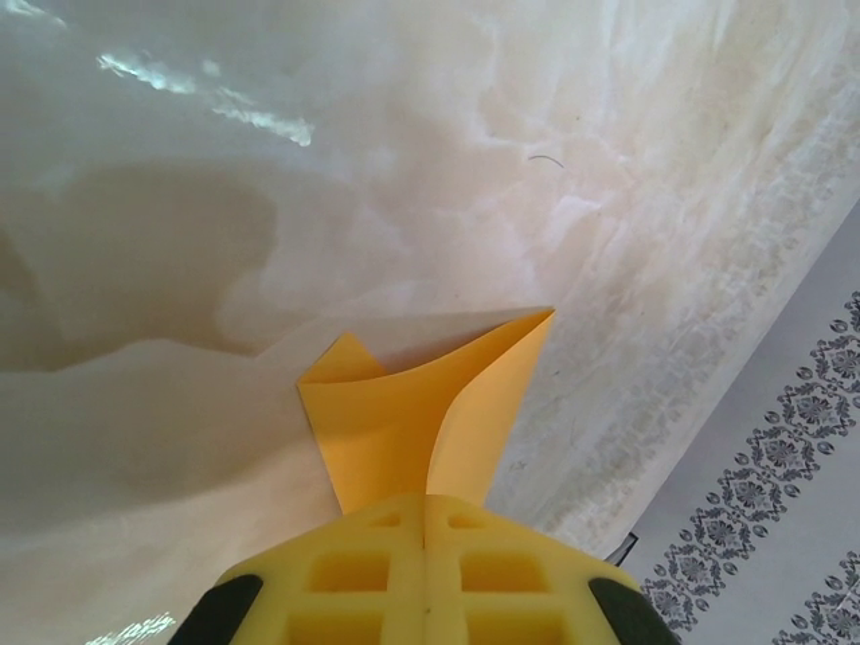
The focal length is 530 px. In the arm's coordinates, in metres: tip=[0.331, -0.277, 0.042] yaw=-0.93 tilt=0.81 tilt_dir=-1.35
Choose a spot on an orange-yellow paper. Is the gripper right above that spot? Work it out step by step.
Orange-yellow paper: pixel (425, 429)
Spot straight below the gripper: (346, 441)
Gap right in the image ≈ 0.017 m
Gap up in the image ≈ -0.007 m (measured in the arm's xy plane; from this camera angle, the point appears above the landing spot)
Image right, in the arm's axes = (cos(yaw), sin(yaw)) = (cos(-0.93), sin(-0.93)) = (0.598, -0.802)
Image up, in the arm's axes = (-sin(yaw), cos(yaw)) = (0.802, 0.598)
Move = gap right × image right + gap up × image up = 0.017 × (0.598, -0.802) + (-0.007) × (0.802, 0.598) = (0.005, -0.018) m
Target = tip + move = (0.331, -0.277) + (0.005, -0.018) = (0.336, -0.295) m
Distance to move = √(0.005² + (-0.018)²) = 0.019 m
Lined up (within 0.02 m)? 0.019 < 0.02, so yes
